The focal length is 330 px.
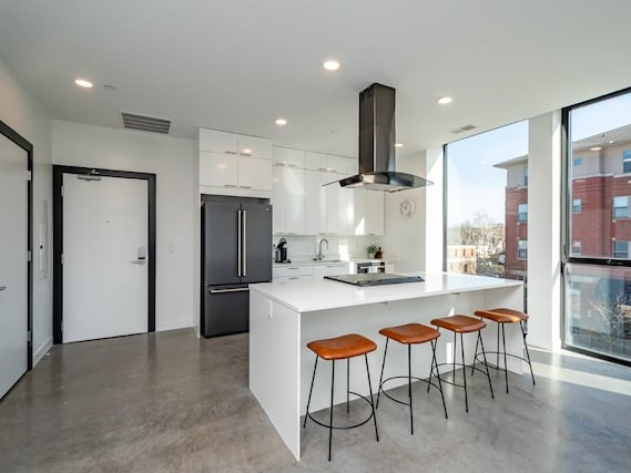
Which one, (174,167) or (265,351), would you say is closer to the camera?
(265,351)

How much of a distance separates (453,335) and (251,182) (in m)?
3.18

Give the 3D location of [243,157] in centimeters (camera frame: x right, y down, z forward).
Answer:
(-98, -108, 461)

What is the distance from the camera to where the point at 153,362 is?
11.5 feet

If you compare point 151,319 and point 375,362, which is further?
point 151,319

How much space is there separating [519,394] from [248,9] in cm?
347

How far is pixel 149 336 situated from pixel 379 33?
4.30 meters

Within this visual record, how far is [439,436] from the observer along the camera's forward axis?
84.2 inches

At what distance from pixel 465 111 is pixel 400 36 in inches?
68.0

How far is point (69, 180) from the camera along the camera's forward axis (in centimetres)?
418

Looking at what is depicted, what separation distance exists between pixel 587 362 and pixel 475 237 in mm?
2040

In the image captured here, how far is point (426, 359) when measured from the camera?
2987 millimetres

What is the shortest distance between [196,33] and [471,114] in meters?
2.95

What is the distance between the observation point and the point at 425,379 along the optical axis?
297 cm

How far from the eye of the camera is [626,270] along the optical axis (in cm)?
323

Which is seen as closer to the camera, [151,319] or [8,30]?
[8,30]

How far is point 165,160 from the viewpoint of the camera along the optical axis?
4696mm

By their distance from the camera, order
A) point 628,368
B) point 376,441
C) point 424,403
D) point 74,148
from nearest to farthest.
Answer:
point 376,441, point 424,403, point 628,368, point 74,148

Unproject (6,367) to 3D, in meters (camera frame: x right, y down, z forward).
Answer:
(-2.49, 1.06, 2.80)

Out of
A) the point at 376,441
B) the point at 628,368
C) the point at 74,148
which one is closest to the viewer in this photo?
the point at 376,441

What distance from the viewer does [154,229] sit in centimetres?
456

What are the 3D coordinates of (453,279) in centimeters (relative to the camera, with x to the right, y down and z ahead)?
(129, 40, 307)

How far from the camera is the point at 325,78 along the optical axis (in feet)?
9.60
